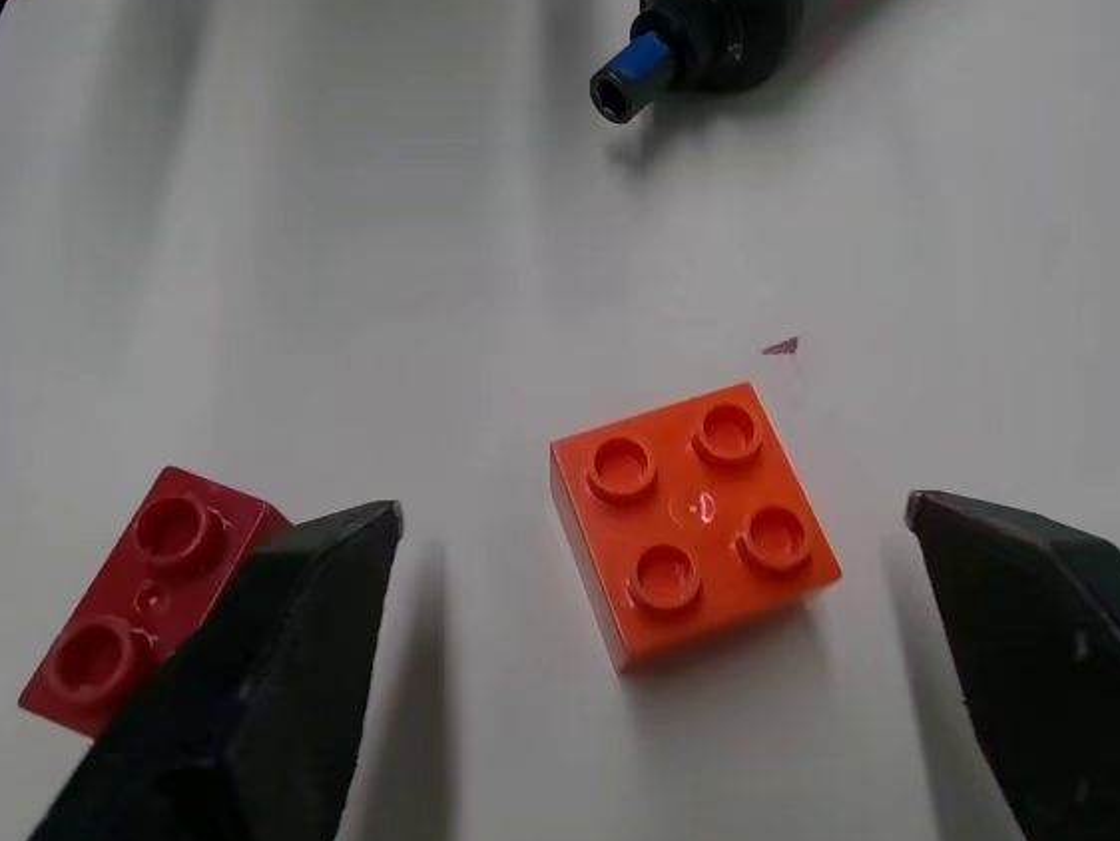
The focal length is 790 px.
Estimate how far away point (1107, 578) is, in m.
0.07
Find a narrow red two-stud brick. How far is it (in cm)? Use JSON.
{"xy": [138, 588], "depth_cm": 9.6}
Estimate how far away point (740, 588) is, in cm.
10.3
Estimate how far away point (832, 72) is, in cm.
16.3
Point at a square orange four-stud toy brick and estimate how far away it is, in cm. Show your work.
Location: (696, 521)
Edge pixels: (648, 412), (730, 626)
Apparent span = sqrt((730 - 648)^2 + (626 - 412)^2) = 229 px
Actual span ≈ 3.2 cm
Depth = focal length * actual span / apparent span = 790 * 3.2 / 229 = 11.0 cm
